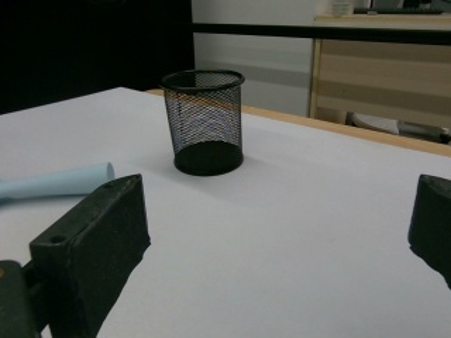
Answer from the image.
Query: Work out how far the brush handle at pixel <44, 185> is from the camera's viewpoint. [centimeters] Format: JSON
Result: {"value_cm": 29.0}
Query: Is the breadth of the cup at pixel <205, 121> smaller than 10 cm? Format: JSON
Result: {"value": true}
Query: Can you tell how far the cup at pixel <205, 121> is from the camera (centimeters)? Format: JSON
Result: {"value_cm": 30.9}
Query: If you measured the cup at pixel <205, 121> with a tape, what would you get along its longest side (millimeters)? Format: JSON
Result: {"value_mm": 125}
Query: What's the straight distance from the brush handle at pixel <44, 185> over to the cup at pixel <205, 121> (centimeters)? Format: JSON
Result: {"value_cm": 16.4}
